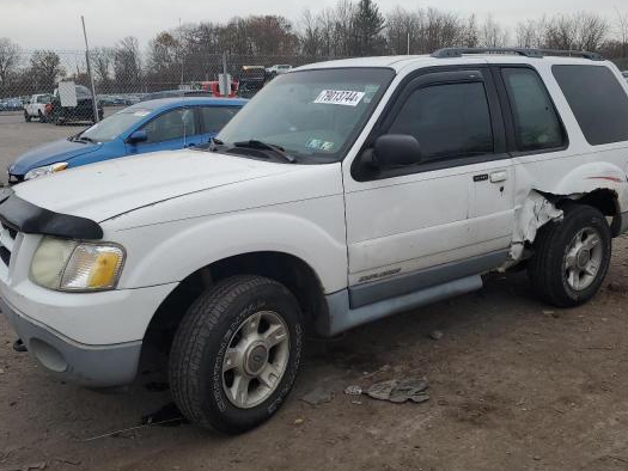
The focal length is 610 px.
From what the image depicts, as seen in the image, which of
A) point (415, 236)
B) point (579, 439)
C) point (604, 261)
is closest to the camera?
point (579, 439)

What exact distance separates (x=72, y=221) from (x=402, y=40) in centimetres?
4464

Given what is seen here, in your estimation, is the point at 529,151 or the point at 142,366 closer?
the point at 142,366

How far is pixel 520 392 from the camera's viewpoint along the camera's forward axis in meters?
3.60

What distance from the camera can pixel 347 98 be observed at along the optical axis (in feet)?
12.3

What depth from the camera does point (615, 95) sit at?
4963 mm

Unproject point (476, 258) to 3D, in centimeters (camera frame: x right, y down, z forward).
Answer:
(110, 16, 416)

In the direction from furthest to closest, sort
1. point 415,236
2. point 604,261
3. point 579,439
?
point 604,261
point 415,236
point 579,439

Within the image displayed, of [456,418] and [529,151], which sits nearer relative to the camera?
[456,418]

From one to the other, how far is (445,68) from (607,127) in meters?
1.69

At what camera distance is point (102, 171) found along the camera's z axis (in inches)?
142

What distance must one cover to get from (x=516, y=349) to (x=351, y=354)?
3.70 ft

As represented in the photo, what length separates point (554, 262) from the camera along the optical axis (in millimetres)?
4595

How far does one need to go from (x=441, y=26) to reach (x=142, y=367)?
47.2 m

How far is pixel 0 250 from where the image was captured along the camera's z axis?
3374mm

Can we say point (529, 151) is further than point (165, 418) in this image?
Yes

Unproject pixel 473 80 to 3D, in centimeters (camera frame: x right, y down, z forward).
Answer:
(106, -103, 408)

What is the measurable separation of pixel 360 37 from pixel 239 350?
2076 inches

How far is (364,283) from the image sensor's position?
11.7ft

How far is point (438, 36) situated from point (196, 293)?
43.5 metres

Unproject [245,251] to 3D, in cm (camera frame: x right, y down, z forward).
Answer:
(-34, 8, 306)

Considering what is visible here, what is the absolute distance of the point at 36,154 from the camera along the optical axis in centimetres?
823

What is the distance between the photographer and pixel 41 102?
1066 inches
